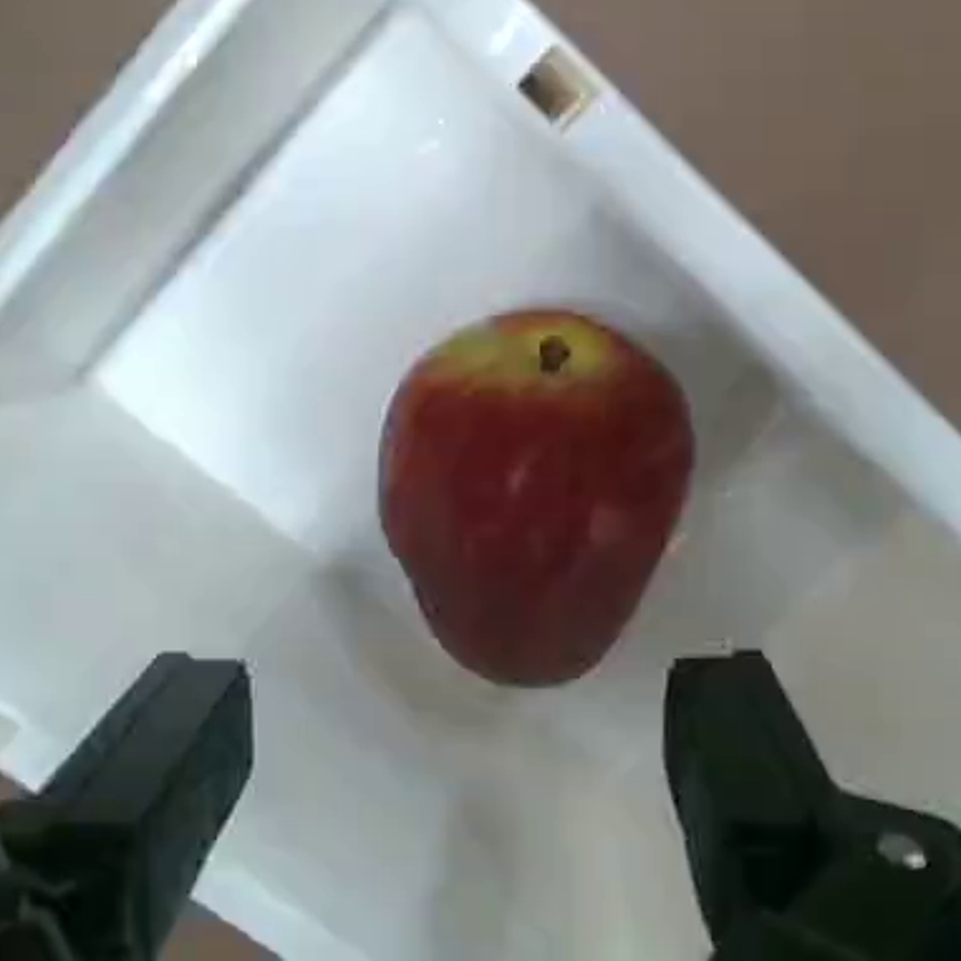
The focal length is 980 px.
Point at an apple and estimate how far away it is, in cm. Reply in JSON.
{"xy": [538, 432], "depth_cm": 19.9}
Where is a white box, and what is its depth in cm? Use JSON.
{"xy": [124, 432], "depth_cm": 25.4}
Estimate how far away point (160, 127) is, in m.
0.192
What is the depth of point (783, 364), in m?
0.154
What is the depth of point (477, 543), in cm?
20.2
